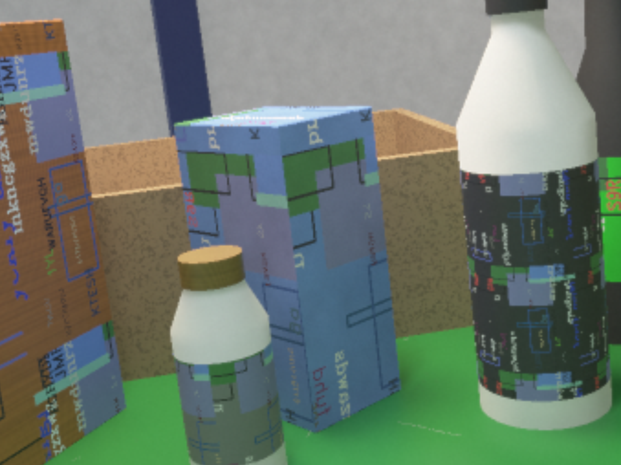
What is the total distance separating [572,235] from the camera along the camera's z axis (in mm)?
428

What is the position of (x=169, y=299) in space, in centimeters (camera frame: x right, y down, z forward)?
(-8.9, 4.2, 57.7)

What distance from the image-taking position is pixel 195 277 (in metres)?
0.410

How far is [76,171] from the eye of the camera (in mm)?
501

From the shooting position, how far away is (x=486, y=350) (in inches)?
18.12

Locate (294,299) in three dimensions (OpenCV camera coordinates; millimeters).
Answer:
(-8, 34, 464)

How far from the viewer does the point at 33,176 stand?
1.551 feet

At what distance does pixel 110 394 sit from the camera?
52.9cm

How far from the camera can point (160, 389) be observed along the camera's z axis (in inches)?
22.24

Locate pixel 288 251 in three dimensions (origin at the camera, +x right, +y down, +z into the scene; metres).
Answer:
(-0.011, 0.010, 0.458)

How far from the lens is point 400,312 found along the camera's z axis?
0.597m

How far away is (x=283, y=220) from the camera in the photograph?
45.5cm
